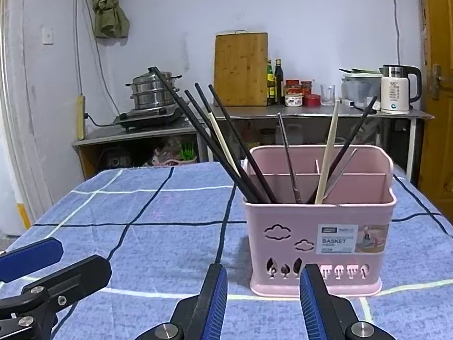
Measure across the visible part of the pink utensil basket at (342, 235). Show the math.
Physical size ≈ 13.7 cm
Edges: (247, 221), (390, 221)
Size in the image = 390 - 247 = 143 px
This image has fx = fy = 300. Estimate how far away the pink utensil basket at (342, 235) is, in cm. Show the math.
Distance from the camera = focal length · physical size / size in the image = 300 · 13.7 / 143 = 28.7 cm
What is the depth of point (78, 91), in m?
1.345
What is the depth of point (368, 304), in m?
0.286
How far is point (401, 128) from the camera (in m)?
1.528
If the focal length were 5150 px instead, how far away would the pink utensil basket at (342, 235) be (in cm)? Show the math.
Distance from the camera = focal length · physical size / size in the image = 5150 · 13.7 / 143 = 493.4 cm
